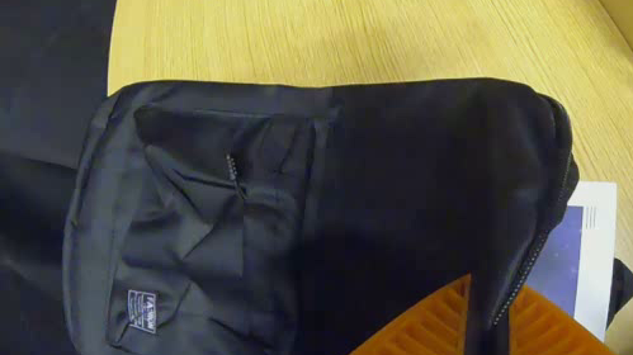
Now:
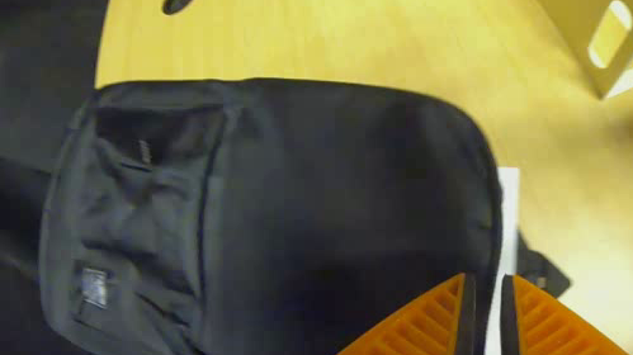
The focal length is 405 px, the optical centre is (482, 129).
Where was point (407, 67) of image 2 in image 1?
[480, 68]
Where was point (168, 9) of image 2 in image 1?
out of view
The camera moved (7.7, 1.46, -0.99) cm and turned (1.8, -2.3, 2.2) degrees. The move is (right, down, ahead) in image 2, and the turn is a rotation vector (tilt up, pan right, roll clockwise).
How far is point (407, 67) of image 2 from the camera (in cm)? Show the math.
Match in image 1: (480, 68)
Lens distortion: too large to triangulate
Depth by eye ≈ 35.8 cm
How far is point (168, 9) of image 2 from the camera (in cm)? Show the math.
Match in image 1: out of view, so can't triangulate
Depth by eye ≈ 38.5 cm
